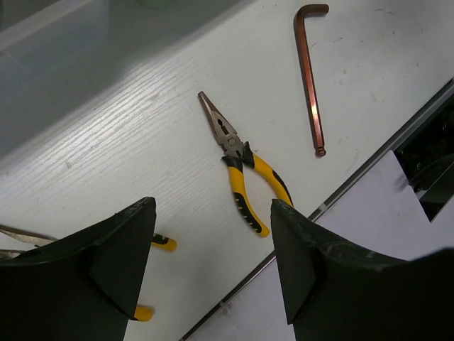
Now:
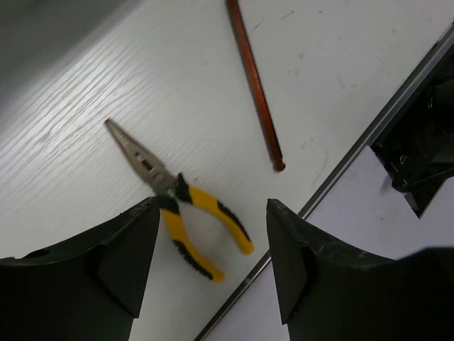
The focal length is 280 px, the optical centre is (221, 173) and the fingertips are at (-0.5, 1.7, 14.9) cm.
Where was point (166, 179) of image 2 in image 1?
[237, 144]
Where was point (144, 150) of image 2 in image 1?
[223, 119]
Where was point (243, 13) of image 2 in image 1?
[306, 33]
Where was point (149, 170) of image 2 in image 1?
[225, 135]
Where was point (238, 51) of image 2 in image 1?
[298, 59]
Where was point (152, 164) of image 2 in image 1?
[228, 130]
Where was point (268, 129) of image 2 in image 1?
[315, 122]
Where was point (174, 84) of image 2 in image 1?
[250, 75]
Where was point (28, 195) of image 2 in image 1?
[134, 138]
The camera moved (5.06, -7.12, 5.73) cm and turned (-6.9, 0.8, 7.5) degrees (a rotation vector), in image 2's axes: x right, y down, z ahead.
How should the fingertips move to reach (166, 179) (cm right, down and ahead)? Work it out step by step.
Match in image 1: (237, 144)
Lens distortion: small
With the camera's turn undone = (237, 144) rotated by (6.9, -0.8, -7.5) degrees = (227, 108)
Disparity in y = 108 − 179 = -71 px
Pixels from centre = 108 − 173 = -65 px
Depth = (focal length × move down − pixels from centre × move ahead) / disparity = (280 × (-7.12) − (-65) × 5.73) / (-71) = (-1993.6 − (-372.45)) / (-71) = -1621.15 / (-71) = 22.8 cm
Right of the camera = (x − centre x) × depth / focal length = (166 − 221) × 22.8 / 280 = -4.5 cm
Down from the camera = (y − centre y) × depth / focal length = (179 − 173) × 22.8 / 280 = 0.5 cm
Offset = (right, down, depth) − fingertips = (-4.5, 0.5, 22.8) − (-0.5, 1.7, 14.9) = (-4.0, -1.2, 7.9) cm
Between the fingers? no
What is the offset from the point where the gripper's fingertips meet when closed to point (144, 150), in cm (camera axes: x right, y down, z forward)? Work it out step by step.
Match in image 1: (223, 119)
Lens distortion: small
With the camera's turn undone = (223, 119) rotated by (6.9, -0.8, -7.5) degrees = (210, 84)
Disparity in x = 210 − 144 = 66 px
Pixels from centre = 210 − 221 = -11 px
Depth = (focal length × move right − pixels from centre × move ahead) / disparity = (280 × 5.06 − (-11) × 5.73) / 66 = (1416.8 − (-63.03)) / 66 = 1479.83 / 66 = 22.4 cm
Right of the camera = (x − centre x) × depth / focal length = (144 − 221) × 22.4 / 280 = -6.2 cm
Down from the camera = (y − centre y) × depth / focal length = (150 − 173) × 22.4 / 280 = -1.8 cm
Offset = (right, down, depth) − fingertips = (-6.2, -1.8, 22.4) − (-0.5, 1.7, 14.9) = (-5.7, -3.5, 7.5) cm
Between the fingers? no
